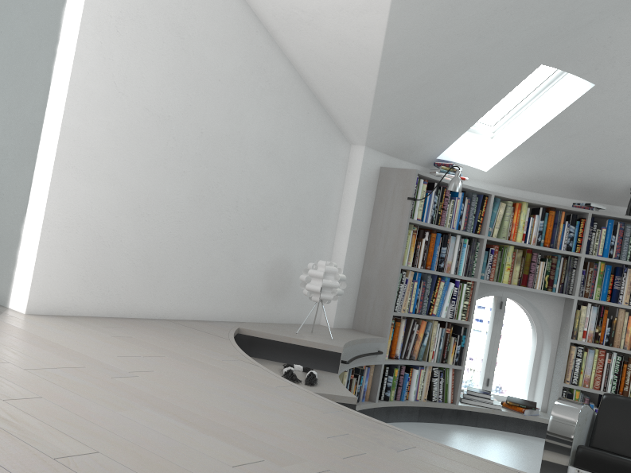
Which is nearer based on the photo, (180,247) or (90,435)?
(90,435)

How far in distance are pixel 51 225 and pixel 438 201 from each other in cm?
335

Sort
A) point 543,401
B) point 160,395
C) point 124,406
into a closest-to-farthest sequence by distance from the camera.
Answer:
point 124,406
point 160,395
point 543,401

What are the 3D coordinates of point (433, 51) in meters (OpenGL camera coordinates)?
(0.77, 1.22, -4.64)

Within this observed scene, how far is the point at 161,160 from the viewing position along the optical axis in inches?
165

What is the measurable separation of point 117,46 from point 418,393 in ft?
12.4

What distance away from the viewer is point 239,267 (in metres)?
4.85

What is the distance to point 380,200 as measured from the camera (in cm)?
582

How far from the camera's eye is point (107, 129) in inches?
152

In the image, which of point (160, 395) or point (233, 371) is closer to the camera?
point (160, 395)

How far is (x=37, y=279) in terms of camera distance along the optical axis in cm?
363

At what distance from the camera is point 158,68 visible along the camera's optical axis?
4.07 metres

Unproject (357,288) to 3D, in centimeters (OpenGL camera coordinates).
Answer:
(35, -43, -583)

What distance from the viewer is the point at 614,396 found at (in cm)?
460

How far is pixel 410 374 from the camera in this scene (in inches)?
235

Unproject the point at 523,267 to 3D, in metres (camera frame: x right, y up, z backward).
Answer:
(1.86, -0.28, -6.40)

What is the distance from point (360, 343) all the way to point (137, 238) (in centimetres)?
195

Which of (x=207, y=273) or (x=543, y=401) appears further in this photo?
(x=543, y=401)

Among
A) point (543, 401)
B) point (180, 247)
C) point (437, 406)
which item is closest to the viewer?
point (180, 247)

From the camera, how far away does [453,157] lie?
20.5 feet

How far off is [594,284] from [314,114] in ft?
9.99

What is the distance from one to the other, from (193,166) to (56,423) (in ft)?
8.67

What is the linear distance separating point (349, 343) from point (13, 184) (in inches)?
96.7
